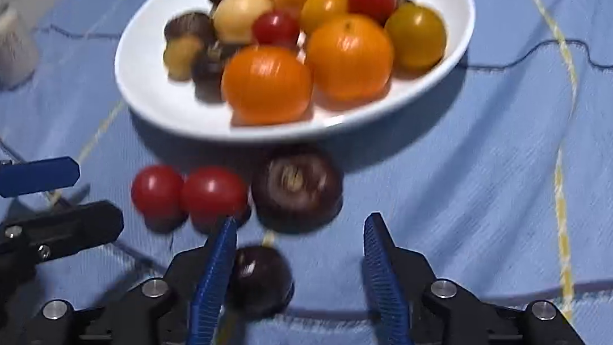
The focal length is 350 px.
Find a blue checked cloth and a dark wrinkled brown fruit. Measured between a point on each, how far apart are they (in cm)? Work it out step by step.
Blue checked cloth: pixel (578, 166), depth ≈ 14.2 cm
Dark wrinkled brown fruit: pixel (297, 188), depth ≈ 15.1 cm
Offset across the image ≈ 14.8 cm
Depth offset = 15.1 - 14.2 = 0.9 cm
Total distance = sqrt(offset across the image^2 + depth offset^2) = sqrt(14.8^2 + 0.9^2) = 14.8 cm
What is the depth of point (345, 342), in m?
0.118
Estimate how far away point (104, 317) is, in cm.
6.6
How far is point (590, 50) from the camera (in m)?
0.183
